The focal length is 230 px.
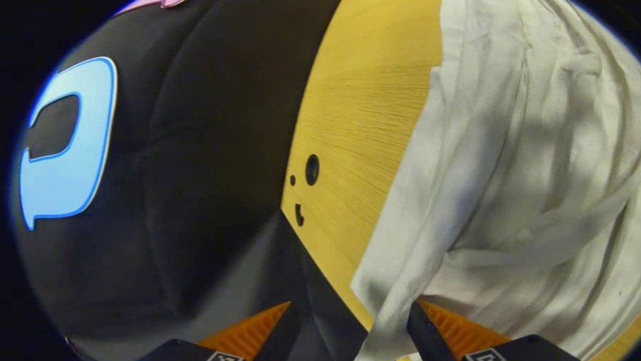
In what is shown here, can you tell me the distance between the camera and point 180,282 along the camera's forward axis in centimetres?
37.4

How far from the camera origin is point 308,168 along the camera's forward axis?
17.17 inches

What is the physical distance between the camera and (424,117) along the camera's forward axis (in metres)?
0.186

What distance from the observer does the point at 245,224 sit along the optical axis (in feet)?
1.663

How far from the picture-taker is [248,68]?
38.6 centimetres

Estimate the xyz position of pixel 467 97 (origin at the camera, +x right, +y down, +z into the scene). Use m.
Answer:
(0.101, -0.072, 0.127)

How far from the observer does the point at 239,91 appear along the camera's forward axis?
0.399m

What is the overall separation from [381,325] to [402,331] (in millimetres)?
16

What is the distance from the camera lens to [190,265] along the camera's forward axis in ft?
1.309

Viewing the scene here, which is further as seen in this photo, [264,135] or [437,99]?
[264,135]

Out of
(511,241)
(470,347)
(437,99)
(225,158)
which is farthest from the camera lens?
(225,158)

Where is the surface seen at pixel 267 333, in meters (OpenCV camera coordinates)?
(-0.030, 0.085, 0.087)

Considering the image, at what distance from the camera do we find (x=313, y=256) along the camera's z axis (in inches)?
14.90

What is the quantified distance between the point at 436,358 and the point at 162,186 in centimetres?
46.5

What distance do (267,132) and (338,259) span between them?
34.5 centimetres

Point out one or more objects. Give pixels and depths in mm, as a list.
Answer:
- yellow wooden table (366, 104): 289 mm
- white trousers (535, 182): 86 mm

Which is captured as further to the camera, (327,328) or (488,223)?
(327,328)

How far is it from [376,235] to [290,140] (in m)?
0.386
